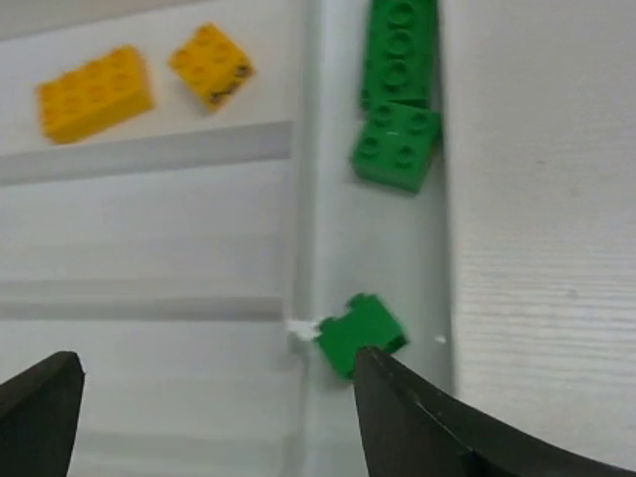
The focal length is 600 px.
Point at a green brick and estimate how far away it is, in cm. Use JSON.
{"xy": [394, 147], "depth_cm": 25.8}
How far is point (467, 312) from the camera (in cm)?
25.3
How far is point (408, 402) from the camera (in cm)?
10.5
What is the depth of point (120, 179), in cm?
32.8
